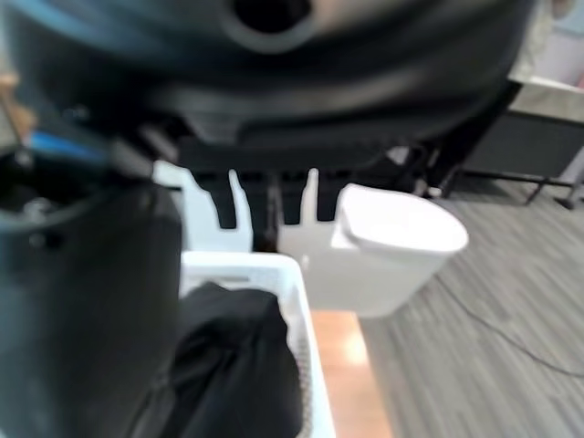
Need depth of point 389,331 from the camera. A rough figure will do. Reply in plain English. The camera is separated from point 389,331 by 996 mm.
Need depth of point 36,17 from the camera. A rough figure will do. Reply in plain English. The camera is separated from point 36,17 by 45 mm.
Need depth of point 189,270 from the camera. A rough figure will do. Reply in plain English. The camera is separated from point 189,270 by 429 mm.
Need depth of point 453,291 from the camera. A rough figure will do. Reply in plain English. The camera is separated from point 453,291 by 1150 mm.
